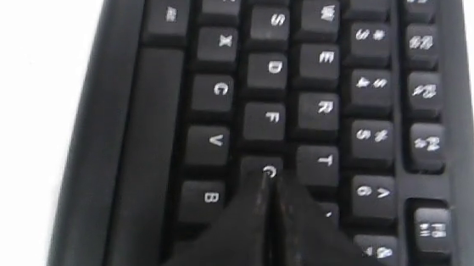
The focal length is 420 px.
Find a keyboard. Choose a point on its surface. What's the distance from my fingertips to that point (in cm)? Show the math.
Where the fingertips would meet: pixel (272, 222), depth ≈ 12.0 cm
Keyboard: pixel (271, 46), depth ≈ 15.8 cm
Ahead = object depth - fingertip depth = 15.8 - 12.0 = 3.8 cm
Right of the fingertips ≈ 0.0 cm
Down from the fingertips ≈ -5.6 cm
Straight-line distance = sqrt(ahead^2 + right^2 + down^2) = sqrt(3.8^2 + 0.0^2 + (-5.6)^2) = 6.8 cm
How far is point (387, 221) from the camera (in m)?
0.14
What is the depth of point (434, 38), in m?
0.16
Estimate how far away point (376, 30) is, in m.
0.16
